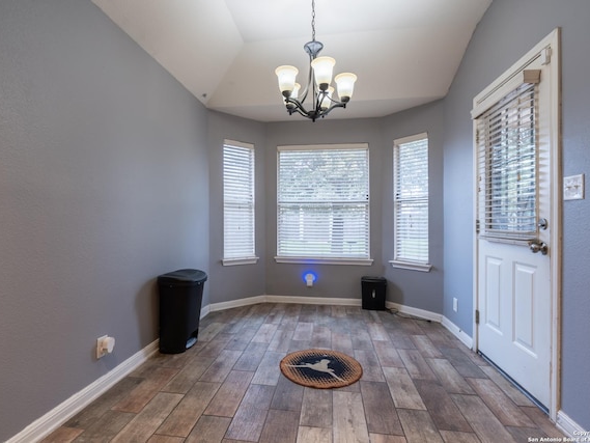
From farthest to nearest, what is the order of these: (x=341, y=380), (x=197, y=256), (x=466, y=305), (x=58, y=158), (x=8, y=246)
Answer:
1. (x=197, y=256)
2. (x=466, y=305)
3. (x=341, y=380)
4. (x=58, y=158)
5. (x=8, y=246)

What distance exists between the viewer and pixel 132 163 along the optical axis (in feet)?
7.31

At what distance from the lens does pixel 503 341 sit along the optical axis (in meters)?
2.22

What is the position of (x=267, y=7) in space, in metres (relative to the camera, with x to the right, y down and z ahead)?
(-0.25, -1.89, 2.57)

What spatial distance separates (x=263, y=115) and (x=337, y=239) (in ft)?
6.25

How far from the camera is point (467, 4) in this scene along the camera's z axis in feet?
8.35

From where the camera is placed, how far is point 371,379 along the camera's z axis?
2134 mm

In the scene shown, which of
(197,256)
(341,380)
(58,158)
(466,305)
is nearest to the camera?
(58,158)

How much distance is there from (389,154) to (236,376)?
10.2 ft

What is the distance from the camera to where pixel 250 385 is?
2.03m

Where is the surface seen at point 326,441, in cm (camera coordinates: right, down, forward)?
(16, 114, 152)

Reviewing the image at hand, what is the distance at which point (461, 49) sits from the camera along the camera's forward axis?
287cm

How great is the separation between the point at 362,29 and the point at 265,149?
5.98 ft

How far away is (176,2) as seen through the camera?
7.38 ft

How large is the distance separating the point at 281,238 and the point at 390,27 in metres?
2.68

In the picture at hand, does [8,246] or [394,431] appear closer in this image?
[8,246]

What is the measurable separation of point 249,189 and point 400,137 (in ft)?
6.76

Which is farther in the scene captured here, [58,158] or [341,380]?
[341,380]

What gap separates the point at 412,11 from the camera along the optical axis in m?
2.63

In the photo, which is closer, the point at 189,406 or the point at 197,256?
the point at 189,406

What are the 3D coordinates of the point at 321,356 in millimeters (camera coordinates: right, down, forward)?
(223, 1138, 2474)

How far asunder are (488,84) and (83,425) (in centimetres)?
364

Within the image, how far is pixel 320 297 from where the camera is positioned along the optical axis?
4.02 meters
